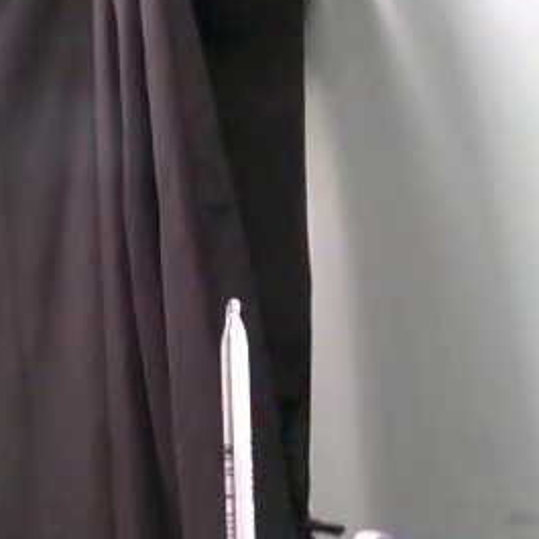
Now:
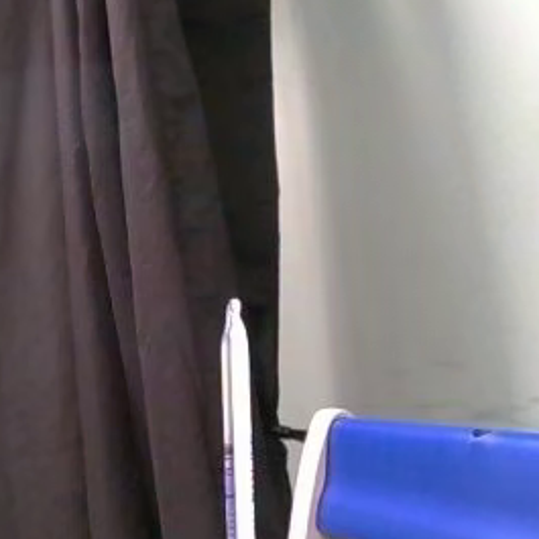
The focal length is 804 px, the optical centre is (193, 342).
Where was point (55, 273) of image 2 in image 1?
[93, 366]
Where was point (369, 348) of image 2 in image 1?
[399, 445]
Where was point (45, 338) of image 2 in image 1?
[81, 429]
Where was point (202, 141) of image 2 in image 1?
[239, 246]
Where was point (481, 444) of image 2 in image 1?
out of view
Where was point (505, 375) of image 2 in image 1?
[538, 480]
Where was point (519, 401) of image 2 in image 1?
out of view
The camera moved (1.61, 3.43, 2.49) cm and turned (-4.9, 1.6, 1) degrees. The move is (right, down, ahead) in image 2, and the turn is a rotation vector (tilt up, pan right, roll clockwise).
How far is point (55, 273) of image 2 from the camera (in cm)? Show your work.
Same point in image 1: (93, 366)
Lens distortion: small
Without the rotation = (93, 366) rotated by (4.9, -1.6, -1) degrees = (70, 299)
Shift in y = 299 − 273 = 26 px
Pixels from centre = 299 − 342 = -43 px
Depth = (focal length × move down − pixels from centre × move ahead) ÷ shift = (804 × 3.43 − (-43) × 2.49) ÷ 26 = (2757.72 − (-107.07)) ÷ 26 = 2864.79 ÷ 26 = 110.2 cm
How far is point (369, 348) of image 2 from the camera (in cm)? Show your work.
Same point in image 1: (399, 445)
Lens distortion: small
Without the rotation = (399, 445) rotated by (4.9, -1.6, -1) degrees = (375, 372)
Shift in y = 372 − 348 = 24 px
Pixels from centre = 372 − 342 = 30 px
Depth = (focal length × move down − pixels from centre × move ahead) ÷ shift = (804 × 3.43 − 30 × 2.49) ÷ 24 = (2757.72 − 74.7) ÷ 24 = 2683.02 ÷ 24 = 111.8 cm
